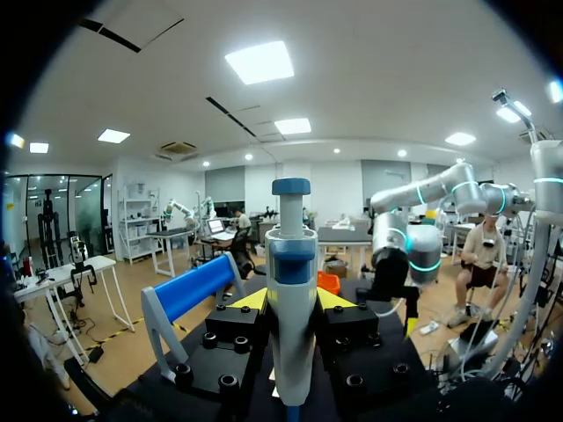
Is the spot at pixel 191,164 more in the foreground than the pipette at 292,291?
Nope.

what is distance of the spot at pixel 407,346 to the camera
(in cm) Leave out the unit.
36.6

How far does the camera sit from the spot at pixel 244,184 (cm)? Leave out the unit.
587.8

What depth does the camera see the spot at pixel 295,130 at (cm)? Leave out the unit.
333.5

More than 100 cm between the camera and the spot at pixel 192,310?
Yep.

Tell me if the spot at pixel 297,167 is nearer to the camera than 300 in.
Yep.

